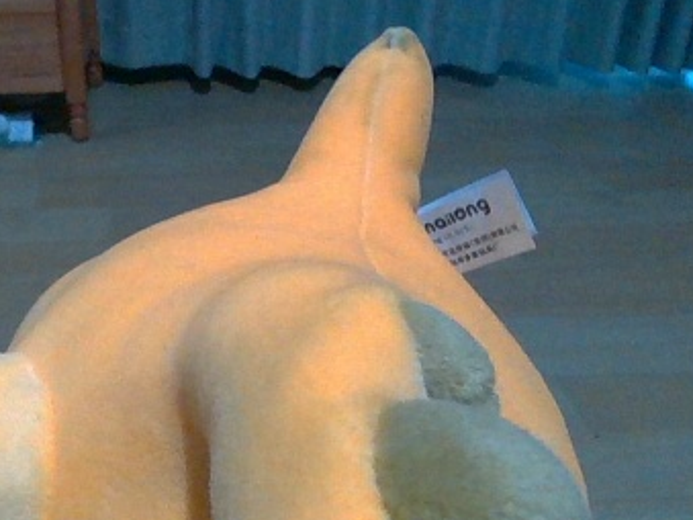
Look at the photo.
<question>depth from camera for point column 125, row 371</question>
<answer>Approximately 5 inches.</answer>
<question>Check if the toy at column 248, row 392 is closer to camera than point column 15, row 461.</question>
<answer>Yes.</answer>
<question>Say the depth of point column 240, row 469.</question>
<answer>Approximately 3 inches.</answer>
